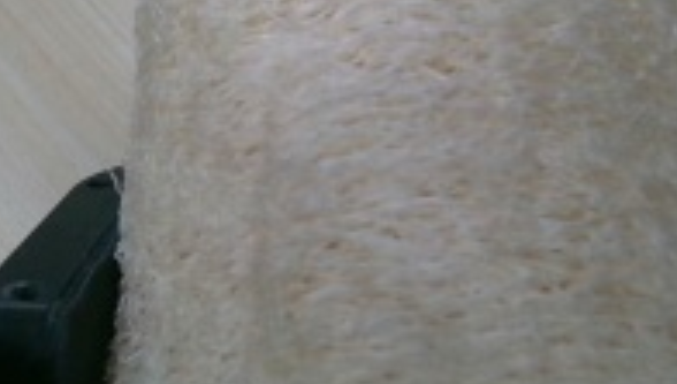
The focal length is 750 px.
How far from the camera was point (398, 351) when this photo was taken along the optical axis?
0.061 metres

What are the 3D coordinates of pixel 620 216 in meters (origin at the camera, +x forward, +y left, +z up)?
(0.066, -0.025, -0.002)

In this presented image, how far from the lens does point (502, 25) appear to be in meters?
0.066

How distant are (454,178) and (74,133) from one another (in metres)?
0.120

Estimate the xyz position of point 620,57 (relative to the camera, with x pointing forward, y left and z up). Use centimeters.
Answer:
(7.0, -2.6, 1.3)

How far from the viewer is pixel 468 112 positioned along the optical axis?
0.065m

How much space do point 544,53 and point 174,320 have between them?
0.041 m

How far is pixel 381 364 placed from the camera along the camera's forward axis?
0.061m

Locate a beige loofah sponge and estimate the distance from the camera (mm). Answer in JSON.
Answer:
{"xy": [430, 209], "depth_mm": 63}

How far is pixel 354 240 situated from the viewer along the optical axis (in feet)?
0.206

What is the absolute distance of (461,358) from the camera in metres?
0.061

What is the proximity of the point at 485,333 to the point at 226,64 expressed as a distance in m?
0.033

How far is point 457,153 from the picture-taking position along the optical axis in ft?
0.210

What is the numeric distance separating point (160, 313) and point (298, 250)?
0.016 meters

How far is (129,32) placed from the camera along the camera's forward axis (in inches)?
6.75
